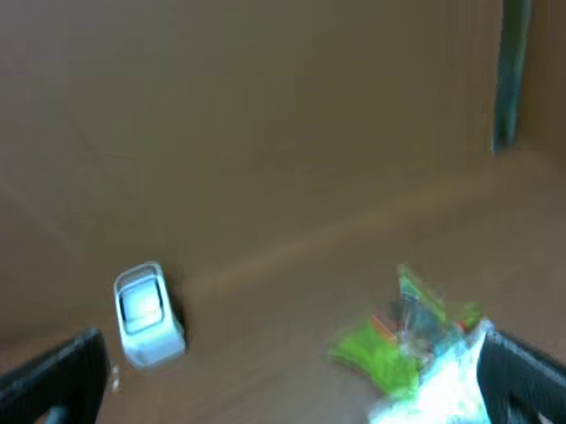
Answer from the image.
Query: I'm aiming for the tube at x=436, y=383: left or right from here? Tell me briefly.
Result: Right for the tube at x=436, y=383.
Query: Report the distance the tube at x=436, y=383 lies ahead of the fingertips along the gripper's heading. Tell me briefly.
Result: 25.3 centimeters in the pointing direction.
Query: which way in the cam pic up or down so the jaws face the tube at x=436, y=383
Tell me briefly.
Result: The answer is down.
